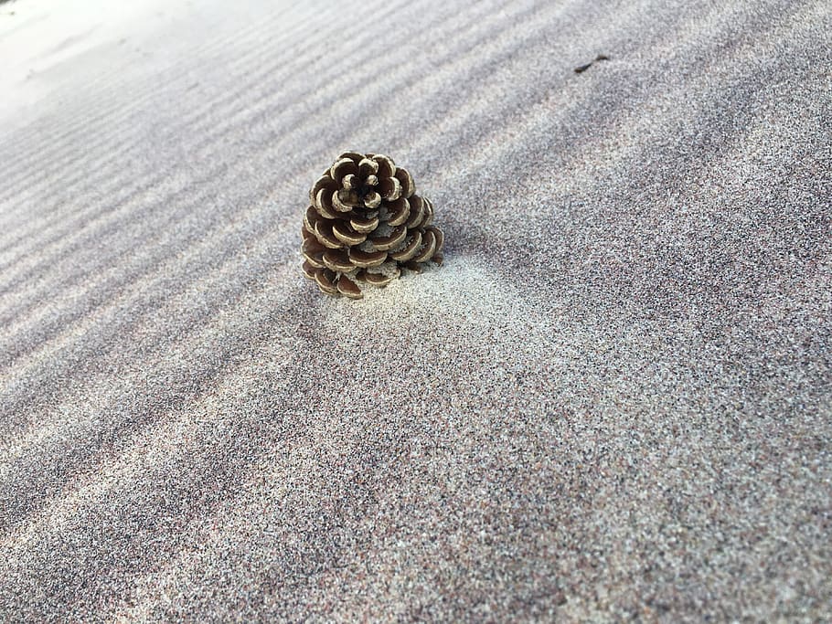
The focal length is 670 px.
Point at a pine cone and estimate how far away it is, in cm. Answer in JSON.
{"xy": [366, 225], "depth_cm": 23.3}
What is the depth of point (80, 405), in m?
0.251
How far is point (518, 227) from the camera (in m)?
0.269
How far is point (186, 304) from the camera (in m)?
0.284
